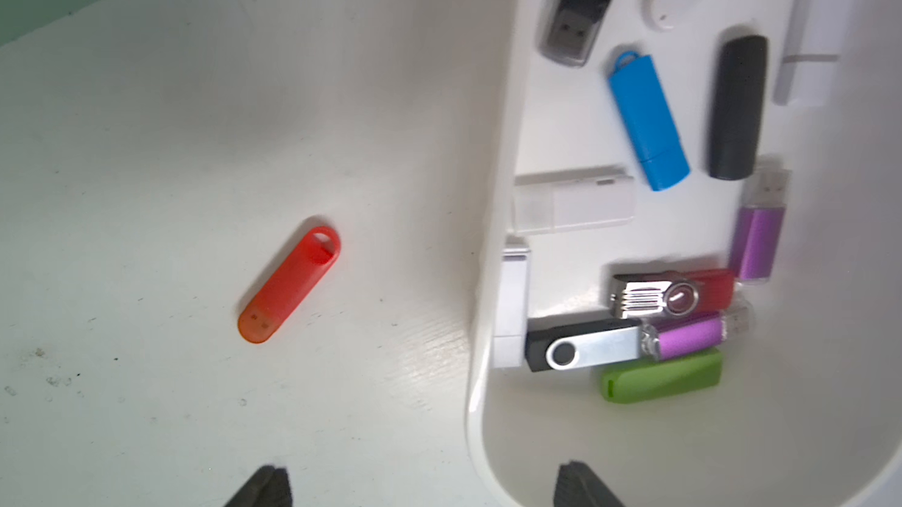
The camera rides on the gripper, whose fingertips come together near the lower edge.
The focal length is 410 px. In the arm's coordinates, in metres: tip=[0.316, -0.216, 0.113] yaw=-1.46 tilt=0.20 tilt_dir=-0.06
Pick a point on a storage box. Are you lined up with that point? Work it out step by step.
Storage box: at (474, 416)
Going straight down, the gripper lands at: (421, 300)
Error right in the image ≈ 0.017 m
Error up in the image ≈ -0.012 m
Image right, in the arm's axes = (cos(yaw), sin(yaw)) = (cos(-1.46), sin(-1.46)) = (0.111, -0.994)
Image up, in the arm's axes = (-sin(yaw), cos(yaw)) = (0.994, 0.111)
Move = error right * image right + error up * image up = 0.017 * (0.111, -0.994) + (-0.012) * (0.994, 0.111) = (-0.010, -0.018) m
Target = tip + move = (0.316, -0.216) + (-0.010, -0.018) = (0.306, -0.234) m
Distance to move = sqrt((-0.010)^2 + (-0.018)^2) = 0.021 m
Lined up (within 0.02 m)? 0.021 >= 0.02, so no
